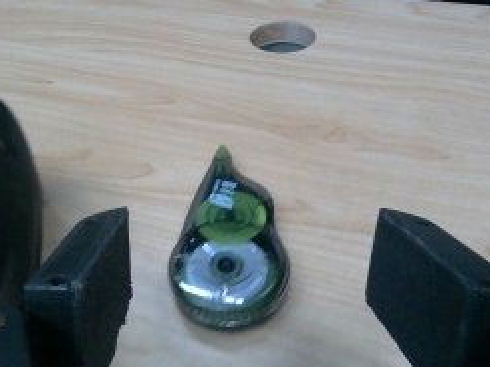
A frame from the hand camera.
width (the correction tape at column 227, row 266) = 5 centimetres
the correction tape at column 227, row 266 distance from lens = 17 centimetres
